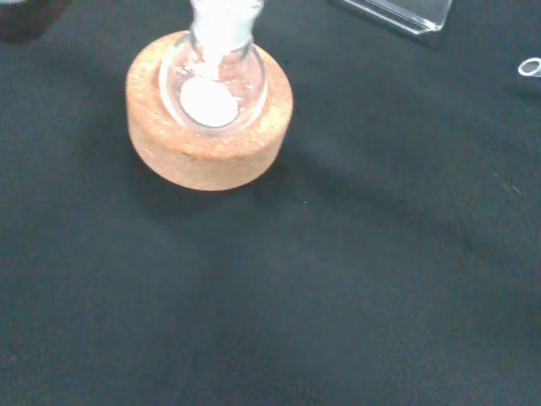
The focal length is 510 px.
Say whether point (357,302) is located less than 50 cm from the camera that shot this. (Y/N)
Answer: Y
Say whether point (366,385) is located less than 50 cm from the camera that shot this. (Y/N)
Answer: Y
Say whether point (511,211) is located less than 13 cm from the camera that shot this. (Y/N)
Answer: N
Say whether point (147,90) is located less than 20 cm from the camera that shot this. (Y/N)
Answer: N
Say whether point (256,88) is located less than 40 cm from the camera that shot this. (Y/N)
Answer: Y
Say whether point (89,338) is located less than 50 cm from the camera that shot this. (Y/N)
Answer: Y
